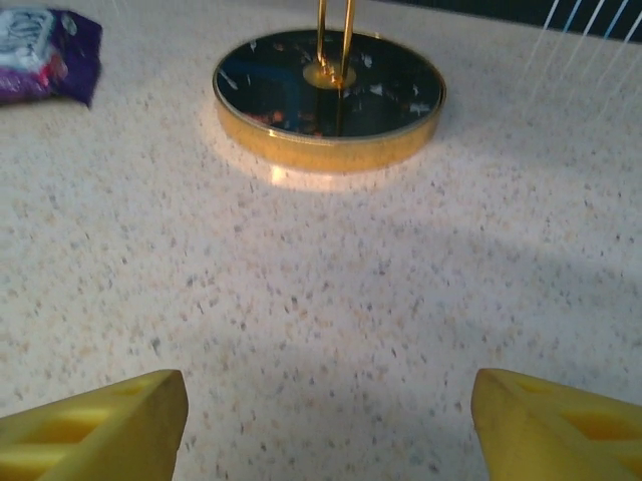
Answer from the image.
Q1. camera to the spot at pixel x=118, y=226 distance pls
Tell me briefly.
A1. Depth: 7.7 inches.

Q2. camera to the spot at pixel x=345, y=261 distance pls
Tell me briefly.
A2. Depth: 7.4 inches.

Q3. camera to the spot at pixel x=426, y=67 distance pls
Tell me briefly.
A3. Depth: 10.8 inches.

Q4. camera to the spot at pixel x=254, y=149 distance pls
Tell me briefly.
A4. Depth: 9.1 inches.

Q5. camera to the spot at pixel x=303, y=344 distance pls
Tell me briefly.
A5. Depth: 6.3 inches.

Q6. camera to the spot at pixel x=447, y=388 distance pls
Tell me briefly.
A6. Depth: 5.9 inches.

